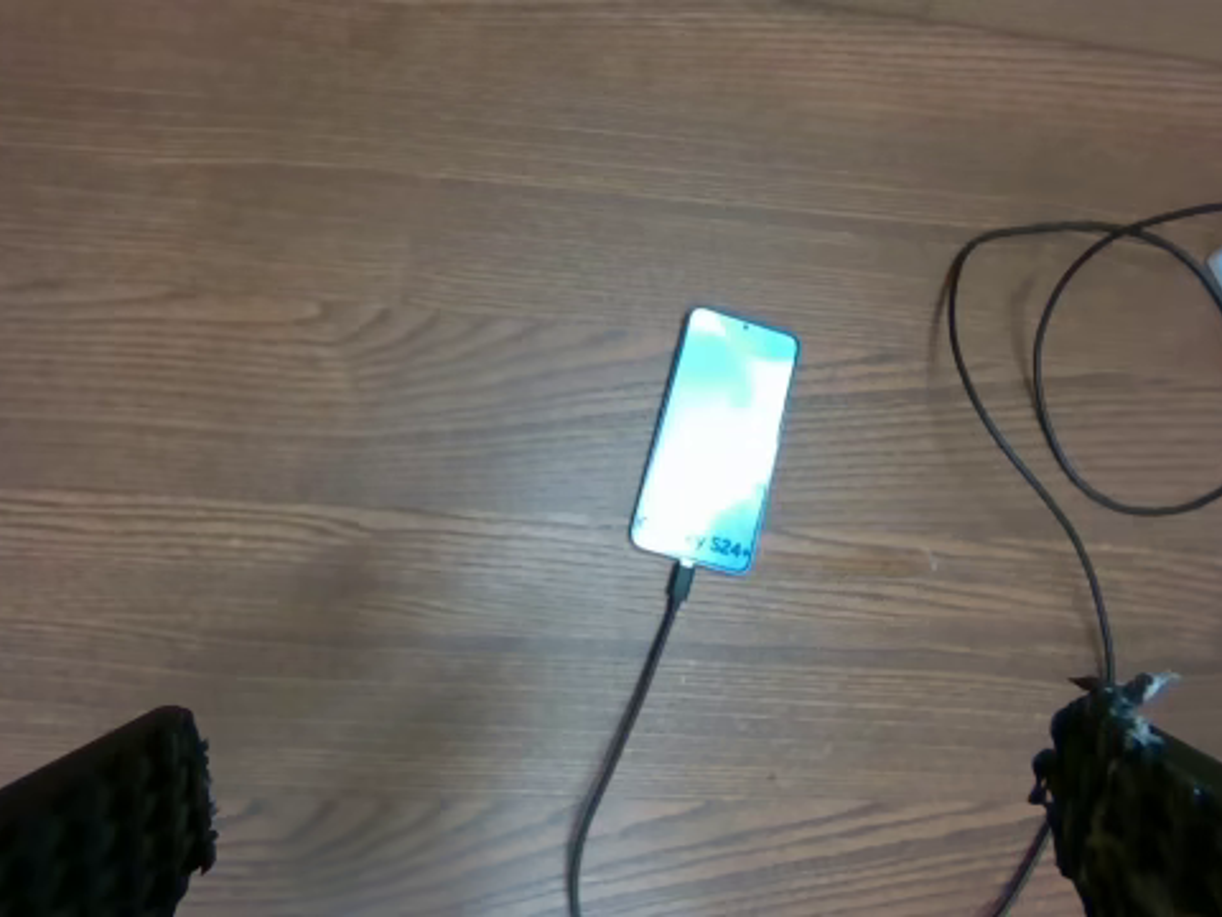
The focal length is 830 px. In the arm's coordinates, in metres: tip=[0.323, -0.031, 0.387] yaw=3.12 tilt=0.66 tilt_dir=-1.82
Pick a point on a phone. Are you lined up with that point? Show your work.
Phone: pixel (709, 480)
Spot straight below the gripper: (480, 642)
Gap right in the image ≈ 0.134 m
Gap up in the image ≈ 0.099 m
Image right, in the arm's axes = (cos(yaw), sin(yaw)) = (cos(3.12), sin(3.12)) = (-1.000, 0.022)
Image up, in the arm's axes = (-sin(yaw), cos(yaw)) = (-0.022, -1.000)
Move = gap right × image right + gap up × image up = 0.134 × (-1.000, 0.022) + 0.099 × (-0.022, -1.000) = (-0.136, -0.096) m
Goal = tip + move = (0.323, -0.031) + (-0.136, -0.096) = (0.187, -0.127) m
Distance to move = √((-0.136)² + (-0.096)²) = 0.166 m
Lined up (within 0.02 m)? 0.166 ≥ 0.02, so no
